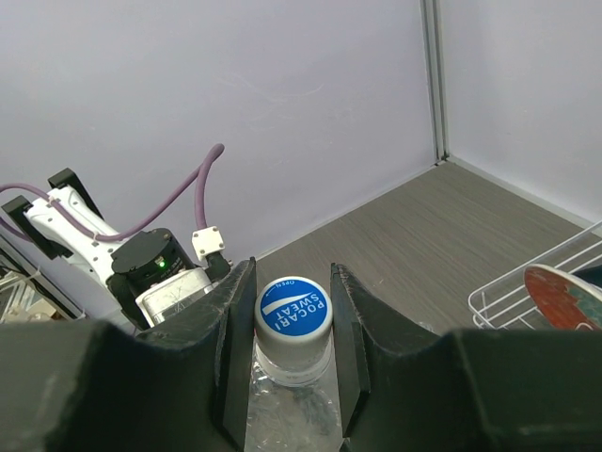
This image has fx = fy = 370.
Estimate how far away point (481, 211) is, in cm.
79.8
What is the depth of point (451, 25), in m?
0.797
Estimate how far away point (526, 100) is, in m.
0.711
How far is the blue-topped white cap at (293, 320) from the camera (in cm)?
13.9
